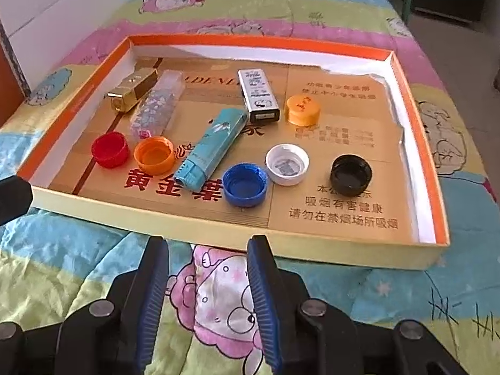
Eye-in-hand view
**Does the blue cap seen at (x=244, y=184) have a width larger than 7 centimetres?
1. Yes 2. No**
2.

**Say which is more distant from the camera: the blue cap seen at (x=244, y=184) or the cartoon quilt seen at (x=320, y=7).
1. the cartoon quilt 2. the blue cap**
1.

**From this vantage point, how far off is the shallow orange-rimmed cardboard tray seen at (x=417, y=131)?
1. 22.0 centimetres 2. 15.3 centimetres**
1.

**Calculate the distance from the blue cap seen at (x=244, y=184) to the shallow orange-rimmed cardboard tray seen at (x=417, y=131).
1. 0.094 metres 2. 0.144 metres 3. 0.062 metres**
2.

